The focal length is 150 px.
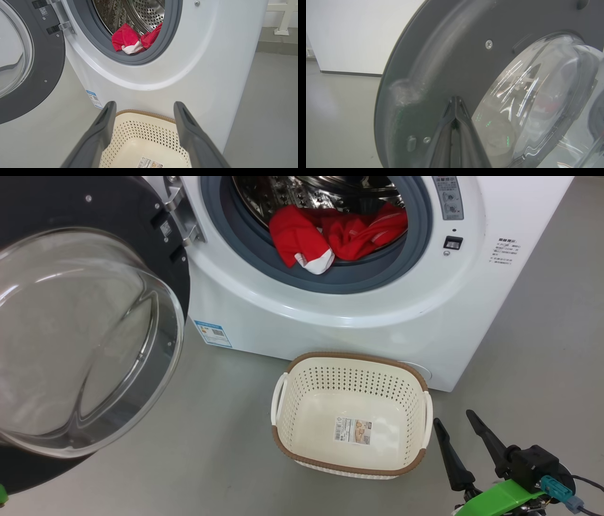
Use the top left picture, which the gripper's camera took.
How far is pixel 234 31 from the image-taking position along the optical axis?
0.24 meters

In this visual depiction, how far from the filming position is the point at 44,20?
15.86 inches

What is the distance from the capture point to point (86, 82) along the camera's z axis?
2.057ft

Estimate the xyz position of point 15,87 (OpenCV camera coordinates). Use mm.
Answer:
(-396, 12, 399)

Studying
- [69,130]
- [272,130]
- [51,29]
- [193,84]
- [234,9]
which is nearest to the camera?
[234,9]

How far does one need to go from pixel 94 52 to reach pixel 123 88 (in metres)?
0.16

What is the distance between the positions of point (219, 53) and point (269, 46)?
0.82 meters

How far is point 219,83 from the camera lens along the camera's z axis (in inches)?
12.23

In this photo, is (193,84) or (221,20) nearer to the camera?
(221,20)

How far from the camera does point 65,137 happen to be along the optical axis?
64.6 cm

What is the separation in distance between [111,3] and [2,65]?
433 mm

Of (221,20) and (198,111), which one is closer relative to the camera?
(221,20)

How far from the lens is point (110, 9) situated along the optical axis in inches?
22.28

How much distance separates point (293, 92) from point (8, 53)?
1.05m

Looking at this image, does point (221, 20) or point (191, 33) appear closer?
point (221, 20)

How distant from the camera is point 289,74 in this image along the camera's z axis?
0.71 metres

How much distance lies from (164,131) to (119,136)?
16.7 centimetres

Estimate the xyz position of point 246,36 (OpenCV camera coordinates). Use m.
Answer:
(0.154, -0.075, 0.234)

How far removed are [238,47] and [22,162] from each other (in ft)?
2.81

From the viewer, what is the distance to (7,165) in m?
0.57

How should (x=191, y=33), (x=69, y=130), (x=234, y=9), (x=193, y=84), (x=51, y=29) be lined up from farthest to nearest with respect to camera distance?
1. (x=69, y=130)
2. (x=51, y=29)
3. (x=193, y=84)
4. (x=191, y=33)
5. (x=234, y=9)

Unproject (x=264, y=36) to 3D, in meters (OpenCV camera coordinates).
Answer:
(0.684, -0.280, 0.876)

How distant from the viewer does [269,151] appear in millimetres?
466
